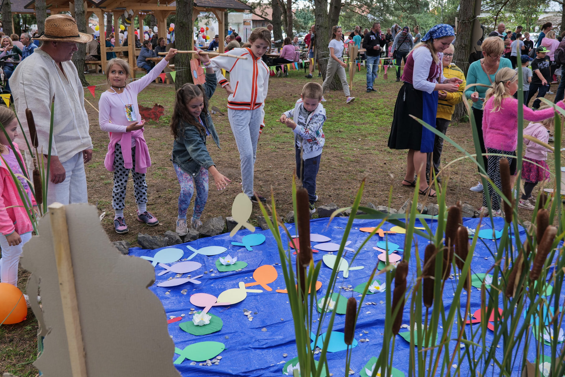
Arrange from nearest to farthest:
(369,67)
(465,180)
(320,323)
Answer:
(320,323), (465,180), (369,67)

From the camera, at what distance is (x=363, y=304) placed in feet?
9.51

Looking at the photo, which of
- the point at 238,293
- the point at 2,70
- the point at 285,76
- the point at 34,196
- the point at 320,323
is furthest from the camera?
the point at 285,76

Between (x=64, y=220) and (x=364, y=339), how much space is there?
7.04ft

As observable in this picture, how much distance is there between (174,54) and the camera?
12.4 feet

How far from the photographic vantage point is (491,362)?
2.45m

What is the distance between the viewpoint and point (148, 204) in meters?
4.83

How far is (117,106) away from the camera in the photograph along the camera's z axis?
3.90 meters

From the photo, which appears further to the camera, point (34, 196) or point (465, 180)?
point (465, 180)

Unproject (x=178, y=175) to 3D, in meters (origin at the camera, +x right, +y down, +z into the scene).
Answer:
(-0.80, -0.10, 3.96)

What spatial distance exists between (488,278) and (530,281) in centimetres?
292

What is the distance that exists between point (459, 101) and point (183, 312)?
13.5 ft

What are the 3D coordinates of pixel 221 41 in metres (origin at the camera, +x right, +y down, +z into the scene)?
(-1.89, -4.55, 15.82)

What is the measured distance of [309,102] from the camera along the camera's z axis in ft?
14.0

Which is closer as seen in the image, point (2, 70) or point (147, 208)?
point (147, 208)

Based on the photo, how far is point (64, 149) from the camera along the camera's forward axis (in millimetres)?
2865

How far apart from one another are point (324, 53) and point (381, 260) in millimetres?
12766

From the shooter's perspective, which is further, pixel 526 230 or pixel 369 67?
pixel 369 67

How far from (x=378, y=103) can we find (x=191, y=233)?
26.1 feet

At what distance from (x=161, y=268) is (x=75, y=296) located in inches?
106

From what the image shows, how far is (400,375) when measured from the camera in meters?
2.44

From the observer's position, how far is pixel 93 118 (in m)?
9.21

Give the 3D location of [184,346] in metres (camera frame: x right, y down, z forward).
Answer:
(-0.50, 0.81, 2.67)
